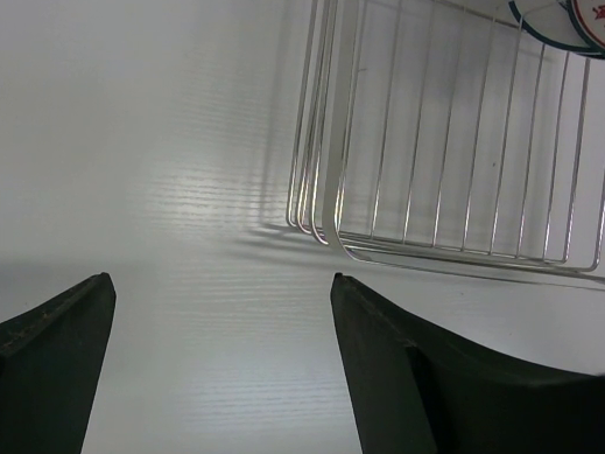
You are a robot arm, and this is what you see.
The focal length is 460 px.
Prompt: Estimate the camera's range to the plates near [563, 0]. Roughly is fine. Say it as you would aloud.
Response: thirty-six centimetres

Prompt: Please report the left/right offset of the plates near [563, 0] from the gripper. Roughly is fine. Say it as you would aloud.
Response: right: twenty-seven centimetres

